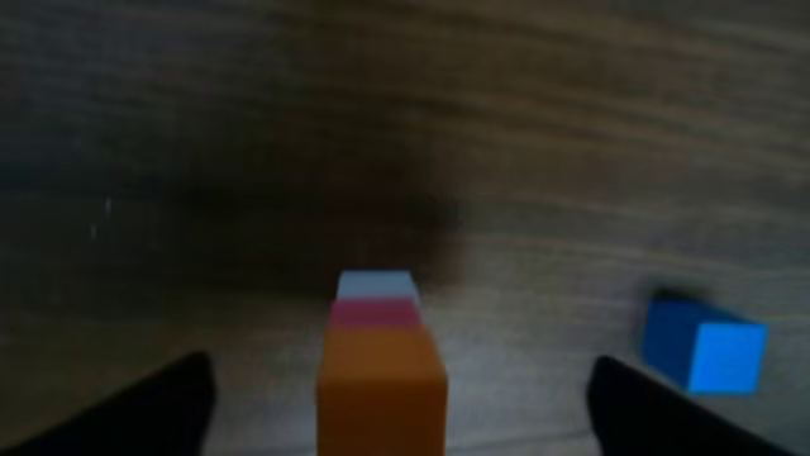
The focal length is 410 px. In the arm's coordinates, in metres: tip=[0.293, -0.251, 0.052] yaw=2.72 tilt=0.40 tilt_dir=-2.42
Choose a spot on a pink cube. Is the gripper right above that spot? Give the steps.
Pink cube: at (376, 312)
Spot straight below the gripper: (397, 380)
Offset right in the picture ~ -0.004 m
Offset up in the picture ~ 0.010 m
Picture right, in the arm's axes = (cos(yaw), sin(yaw)) = (cos(2.72), sin(2.72)) = (-0.912, 0.409)
Picture up, in the arm's axes = (-sin(yaw), cos(yaw)) = (-0.409, -0.912)
Move = offset right * picture right + offset up * picture up = -0.004 * (-0.912, 0.409) + 0.010 * (-0.409, -0.912) = (0.000, -0.011) m
New position = tip + move = (0.293, -0.251) + (0.000, -0.011) = (0.293, -0.262) m
Distance to move = sqrt(0.000**2 + (-0.011)**2) = 0.011 m
Lined up (within 0.02 m)? 0.011 < 0.02, so yes
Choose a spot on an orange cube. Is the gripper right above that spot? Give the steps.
Orange cube: at (381, 385)
Spot straight below the gripper: (397, 380)
Offset right in the picture ~ -0.005 m
Offset up in the picture ~ 0.008 m
Picture right, in the arm's axes = (cos(yaw), sin(yaw)) = (cos(2.72), sin(2.72)) = (-0.912, 0.409)
Picture up, in the arm's axes = (-sin(yaw), cos(yaw)) = (-0.409, -0.912)
Move = offset right * picture right + offset up * picture up = -0.005 * (-0.912, 0.409) + 0.008 * (-0.409, -0.912) = (0.001, -0.009) m
New position = tip + move = (0.293, -0.251) + (0.001, -0.009) = (0.294, -0.260) m
Distance to move = sqrt(0.001**2 + (-0.009)**2) = 0.009 m
Lined up (within 0.02 m)? 0.009 < 0.02, so yes
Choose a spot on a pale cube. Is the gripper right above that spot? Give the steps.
Pale cube: at (376, 285)
Spot straight below the gripper: (397, 380)
Offset right in the picture ~ -0.002 m
Offset up in the picture ~ 0.012 m
Picture right, in the arm's axes = (cos(yaw), sin(yaw)) = (cos(2.72), sin(2.72)) = (-0.912, 0.409)
Picture up, in the arm's axes = (-sin(yaw), cos(yaw)) = (-0.409, -0.912)
Move = offset right * picture right + offset up * picture up = -0.002 * (-0.912, 0.409) + 0.012 * (-0.409, -0.912) = (-0.003, -0.012) m
New position = tip + move = (0.293, -0.251) + (-0.003, -0.012) = (0.290, -0.263) m
Distance to move = sqrt((-0.003)**2 + (-0.012)**2) = 0.012 m
Lined up (within 0.02 m)? 0.012 < 0.02, so yes
